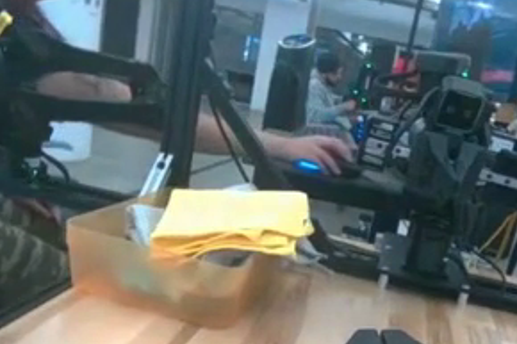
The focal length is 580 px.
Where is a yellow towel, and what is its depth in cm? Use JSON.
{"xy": [216, 220], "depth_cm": 55.6}
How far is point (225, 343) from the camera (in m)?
0.53
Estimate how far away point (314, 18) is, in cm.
378.2
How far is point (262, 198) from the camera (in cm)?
59.1
